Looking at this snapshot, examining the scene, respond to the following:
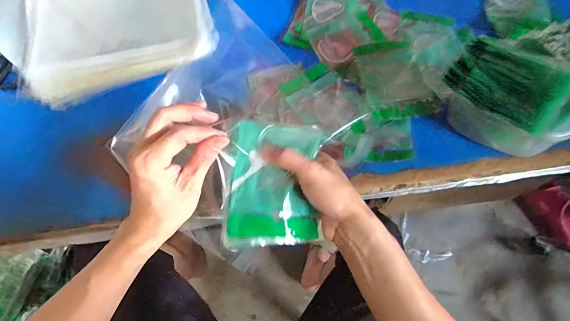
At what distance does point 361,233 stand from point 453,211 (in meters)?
0.974

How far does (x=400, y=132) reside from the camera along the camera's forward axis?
49.3 centimetres

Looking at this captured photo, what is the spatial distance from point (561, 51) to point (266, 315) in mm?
1006

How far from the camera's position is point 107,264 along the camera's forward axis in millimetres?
309

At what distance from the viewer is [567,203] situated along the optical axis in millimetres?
1180

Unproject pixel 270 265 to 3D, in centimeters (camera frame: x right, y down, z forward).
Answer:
(-5.0, 36.6, 108.6)

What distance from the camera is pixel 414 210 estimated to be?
1.162 meters

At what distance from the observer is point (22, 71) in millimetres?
552

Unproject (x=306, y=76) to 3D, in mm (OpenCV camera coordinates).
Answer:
(38, -149, 550)

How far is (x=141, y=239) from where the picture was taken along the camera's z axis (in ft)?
1.018

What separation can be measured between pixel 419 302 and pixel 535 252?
3.797ft

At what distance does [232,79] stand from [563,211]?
1378 mm

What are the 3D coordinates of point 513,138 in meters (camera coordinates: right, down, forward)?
(0.347, -0.034, 0.470)

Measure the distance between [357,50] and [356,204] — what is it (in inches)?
14.15

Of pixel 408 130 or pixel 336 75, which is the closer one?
pixel 408 130

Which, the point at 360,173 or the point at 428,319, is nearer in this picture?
the point at 428,319

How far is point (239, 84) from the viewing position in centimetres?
53.8

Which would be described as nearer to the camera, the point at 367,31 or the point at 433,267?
the point at 367,31

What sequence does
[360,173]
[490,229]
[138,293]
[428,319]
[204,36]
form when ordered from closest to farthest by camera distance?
[428,319] < [360,173] < [138,293] < [204,36] < [490,229]

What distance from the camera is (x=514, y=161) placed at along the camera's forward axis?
1.572 feet

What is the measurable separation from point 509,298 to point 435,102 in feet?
2.993

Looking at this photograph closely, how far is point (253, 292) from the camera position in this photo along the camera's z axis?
1.063 m

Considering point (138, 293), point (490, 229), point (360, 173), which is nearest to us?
point (360, 173)
